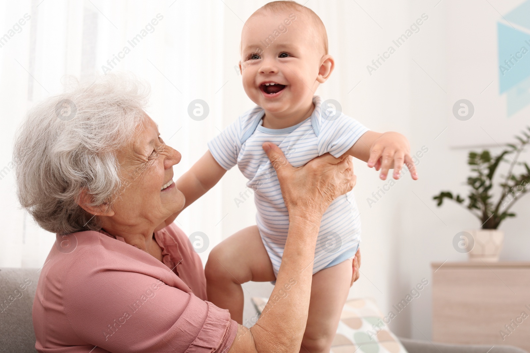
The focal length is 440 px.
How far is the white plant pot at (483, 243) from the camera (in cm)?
316.6
